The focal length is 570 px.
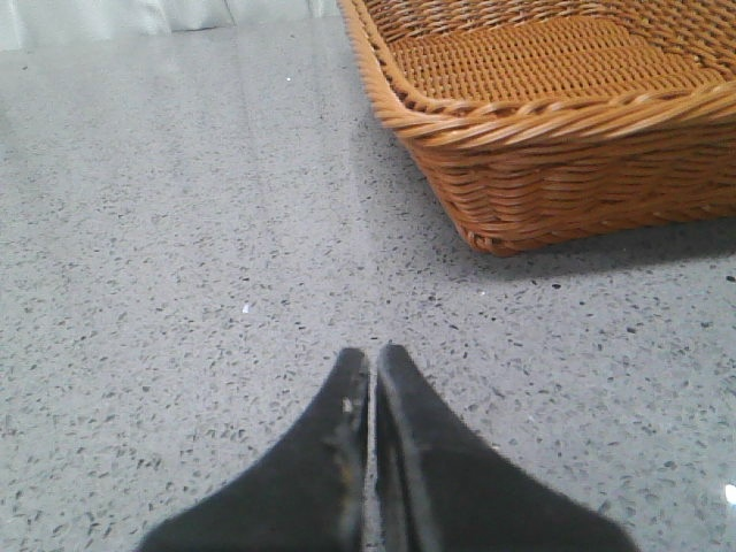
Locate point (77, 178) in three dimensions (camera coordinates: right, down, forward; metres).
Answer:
(-0.162, -0.041, 0.318)

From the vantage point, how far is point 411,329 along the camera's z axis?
19.4 cm

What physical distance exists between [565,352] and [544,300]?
25 millimetres

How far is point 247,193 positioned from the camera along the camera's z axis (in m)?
0.284

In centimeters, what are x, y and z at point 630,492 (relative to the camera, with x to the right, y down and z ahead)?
(6.4, 5.9, 14.0)

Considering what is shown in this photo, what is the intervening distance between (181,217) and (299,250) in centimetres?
6.9

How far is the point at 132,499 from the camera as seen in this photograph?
0.151 m

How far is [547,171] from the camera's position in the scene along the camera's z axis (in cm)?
17.7

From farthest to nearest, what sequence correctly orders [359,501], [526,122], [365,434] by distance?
[526,122] > [365,434] > [359,501]

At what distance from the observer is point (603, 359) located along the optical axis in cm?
17.5

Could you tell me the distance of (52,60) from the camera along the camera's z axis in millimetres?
537

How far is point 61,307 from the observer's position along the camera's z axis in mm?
222

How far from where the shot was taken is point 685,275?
8.00 inches

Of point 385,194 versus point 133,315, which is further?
point 385,194

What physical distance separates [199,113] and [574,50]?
0.255 meters

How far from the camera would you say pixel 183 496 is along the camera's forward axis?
15.0 centimetres

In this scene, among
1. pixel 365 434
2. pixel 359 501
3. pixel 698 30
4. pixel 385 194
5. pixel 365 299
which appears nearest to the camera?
pixel 359 501

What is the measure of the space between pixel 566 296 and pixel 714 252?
61 mm

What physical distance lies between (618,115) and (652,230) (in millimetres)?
86

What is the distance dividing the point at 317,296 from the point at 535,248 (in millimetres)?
85

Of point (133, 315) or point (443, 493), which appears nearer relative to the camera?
point (443, 493)

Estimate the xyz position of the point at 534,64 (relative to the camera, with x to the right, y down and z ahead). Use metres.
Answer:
(0.106, -0.120, 0.364)

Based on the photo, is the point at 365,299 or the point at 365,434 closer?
the point at 365,434
